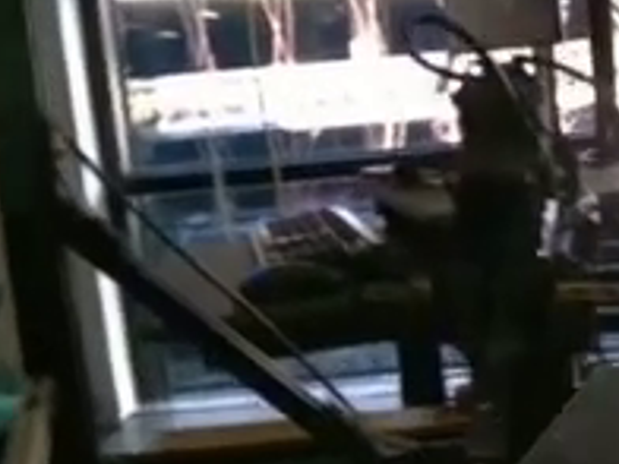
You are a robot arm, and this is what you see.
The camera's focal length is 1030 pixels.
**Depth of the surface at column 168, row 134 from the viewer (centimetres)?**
400.6 cm.

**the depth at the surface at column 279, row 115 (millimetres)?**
3890 mm.

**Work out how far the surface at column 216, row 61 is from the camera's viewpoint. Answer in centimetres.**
391.9 cm.

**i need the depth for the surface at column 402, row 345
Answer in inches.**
47.7 in.

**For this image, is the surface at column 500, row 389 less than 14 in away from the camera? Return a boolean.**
False

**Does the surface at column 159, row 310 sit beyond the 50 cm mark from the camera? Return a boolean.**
True

